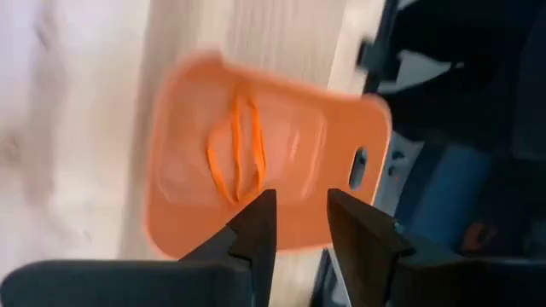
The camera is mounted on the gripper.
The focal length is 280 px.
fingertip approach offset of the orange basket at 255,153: 9.4 centimeters
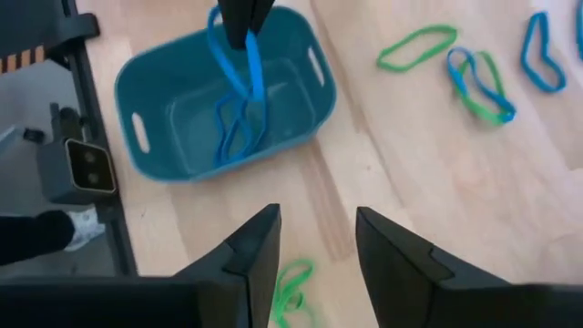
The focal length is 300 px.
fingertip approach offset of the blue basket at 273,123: 16.7 centimeters
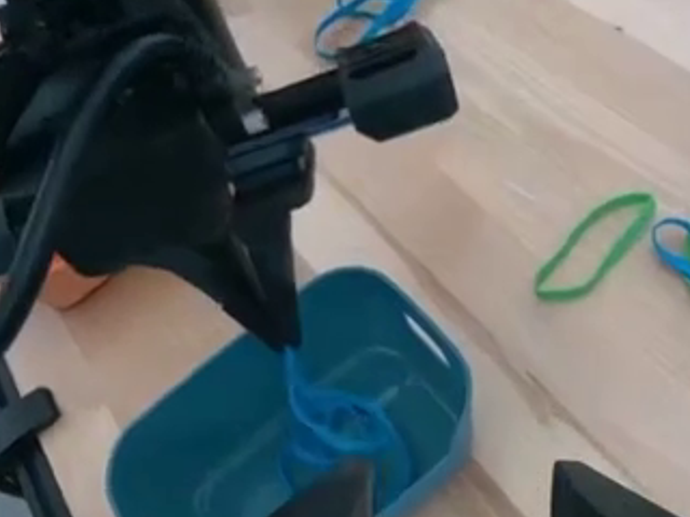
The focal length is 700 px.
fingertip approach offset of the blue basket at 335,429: 20.7 centimeters
